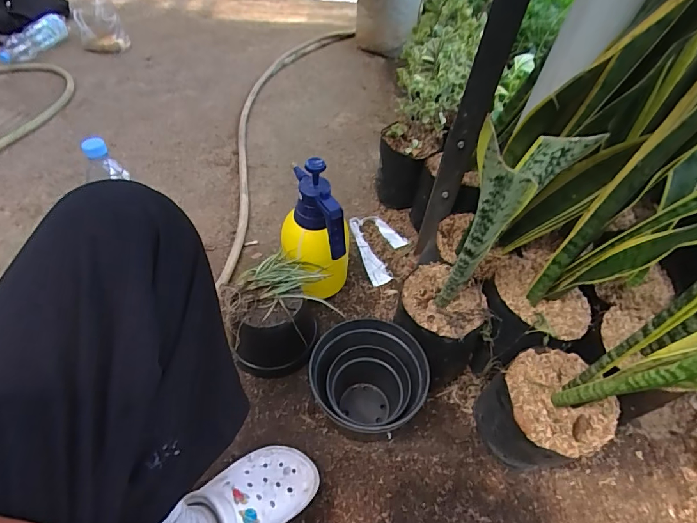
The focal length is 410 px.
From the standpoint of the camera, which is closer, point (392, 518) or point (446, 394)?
point (392, 518)

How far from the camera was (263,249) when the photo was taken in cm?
95.5

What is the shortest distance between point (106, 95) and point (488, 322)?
141.7 cm

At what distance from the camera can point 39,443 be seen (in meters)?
0.323

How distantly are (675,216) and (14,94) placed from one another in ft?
5.607

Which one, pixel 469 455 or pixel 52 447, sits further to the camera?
pixel 469 455

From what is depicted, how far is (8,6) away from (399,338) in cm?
185.0

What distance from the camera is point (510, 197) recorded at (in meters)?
0.462

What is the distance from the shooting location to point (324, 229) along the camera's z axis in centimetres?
72.4

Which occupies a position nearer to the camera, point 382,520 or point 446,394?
point 382,520

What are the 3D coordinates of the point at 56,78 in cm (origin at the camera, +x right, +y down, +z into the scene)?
(-96.7, -60.5, 135.5)

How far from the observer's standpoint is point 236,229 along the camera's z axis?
3.230ft

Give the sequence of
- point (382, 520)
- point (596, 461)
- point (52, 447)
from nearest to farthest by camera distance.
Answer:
point (52, 447) → point (382, 520) → point (596, 461)

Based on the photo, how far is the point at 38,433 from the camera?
32.2cm

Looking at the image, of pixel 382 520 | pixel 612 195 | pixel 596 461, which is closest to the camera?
pixel 612 195

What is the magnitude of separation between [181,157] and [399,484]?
101.7 cm

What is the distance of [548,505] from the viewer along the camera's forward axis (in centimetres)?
62.1

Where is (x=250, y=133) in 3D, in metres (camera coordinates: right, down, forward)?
(-0.299, -0.393, 1.254)

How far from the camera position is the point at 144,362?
34.9 cm

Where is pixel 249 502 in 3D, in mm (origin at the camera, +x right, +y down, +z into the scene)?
(-134, 326, 552)

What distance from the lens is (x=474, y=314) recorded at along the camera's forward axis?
0.652 metres

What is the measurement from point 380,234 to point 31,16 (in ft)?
5.082

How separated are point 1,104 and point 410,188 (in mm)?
1281
